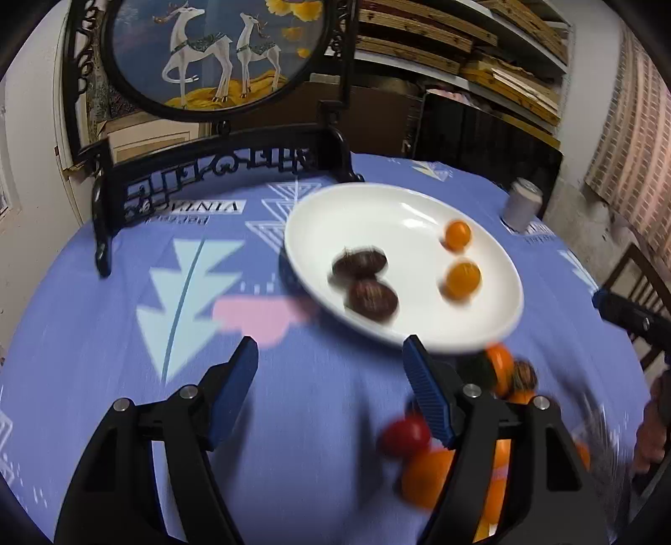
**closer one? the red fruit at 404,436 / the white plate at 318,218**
the red fruit

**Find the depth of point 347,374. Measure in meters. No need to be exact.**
0.18 m

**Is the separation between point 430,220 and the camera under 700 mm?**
yes

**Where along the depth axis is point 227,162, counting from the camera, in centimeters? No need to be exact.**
31 cm

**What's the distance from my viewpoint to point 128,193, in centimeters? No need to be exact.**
24 cm

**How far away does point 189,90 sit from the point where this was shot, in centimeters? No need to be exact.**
21 cm

